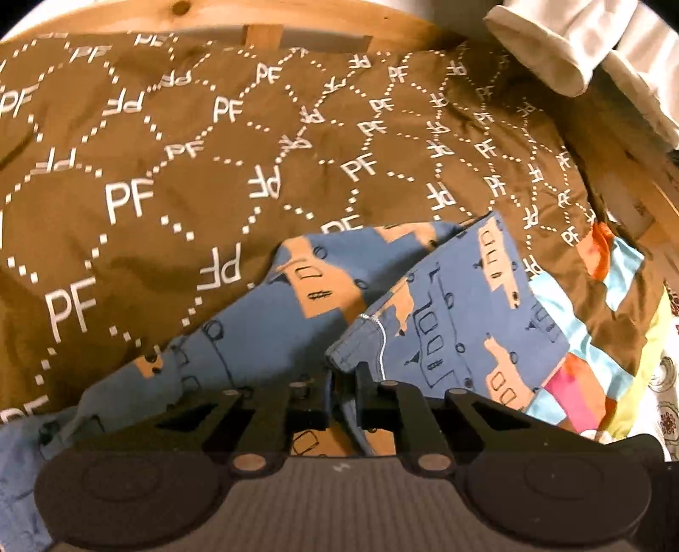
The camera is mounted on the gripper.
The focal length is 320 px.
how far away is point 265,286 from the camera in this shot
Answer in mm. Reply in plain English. Looking through the camera, point 265,286 is about 174 mm away.
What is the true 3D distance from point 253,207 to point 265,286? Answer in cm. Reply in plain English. Measured in 3D, the distance from point 253,207 to point 265,286 is 7 cm.
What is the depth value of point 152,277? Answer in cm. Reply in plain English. Point 152,277 appears at a camera distance of 16 cm.
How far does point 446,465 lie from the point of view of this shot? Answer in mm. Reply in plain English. Relative to the camera, point 446,465 sits at a depth of 58 mm.
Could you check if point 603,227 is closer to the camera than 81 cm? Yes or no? Yes
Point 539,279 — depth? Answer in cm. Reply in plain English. Point 539,279 lies at roughly 31 cm from the camera.
